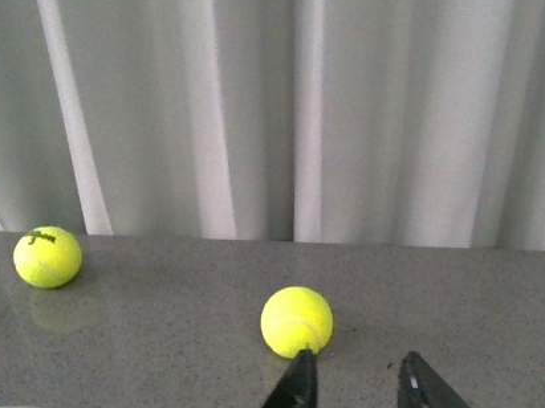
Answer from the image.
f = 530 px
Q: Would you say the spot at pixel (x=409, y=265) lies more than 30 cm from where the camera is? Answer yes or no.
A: Yes.
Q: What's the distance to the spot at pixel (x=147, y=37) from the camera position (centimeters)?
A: Looks like 61.8 cm.
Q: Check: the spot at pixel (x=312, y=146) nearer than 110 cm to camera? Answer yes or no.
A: Yes.
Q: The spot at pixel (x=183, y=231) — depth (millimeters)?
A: I'd say 745 mm.
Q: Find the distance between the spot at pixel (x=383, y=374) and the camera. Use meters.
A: The spot at pixel (x=383, y=374) sits about 0.475 m away.
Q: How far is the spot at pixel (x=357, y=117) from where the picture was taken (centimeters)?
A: I'd say 63.3 cm.
